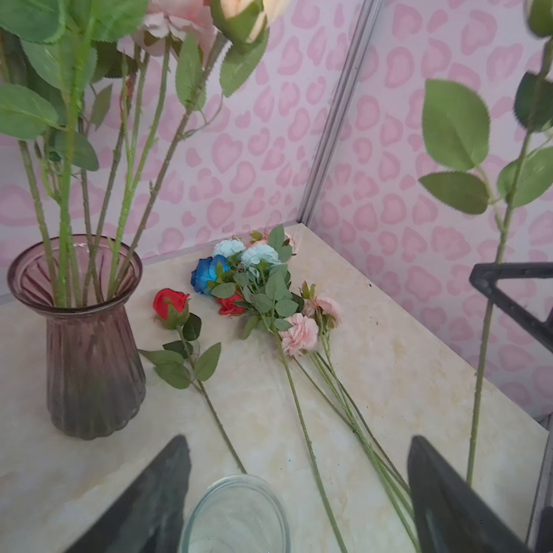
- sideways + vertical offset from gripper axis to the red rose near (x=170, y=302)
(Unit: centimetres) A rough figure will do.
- Left by 19 cm, down by 16 cm
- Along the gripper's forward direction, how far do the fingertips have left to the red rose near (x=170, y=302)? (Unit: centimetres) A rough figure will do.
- 36 cm
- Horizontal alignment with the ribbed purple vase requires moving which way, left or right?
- Left
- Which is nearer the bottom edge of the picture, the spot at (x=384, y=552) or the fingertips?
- The spot at (x=384, y=552)
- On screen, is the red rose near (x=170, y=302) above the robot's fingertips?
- Yes
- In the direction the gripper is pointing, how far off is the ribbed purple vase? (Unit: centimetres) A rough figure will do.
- 18 cm
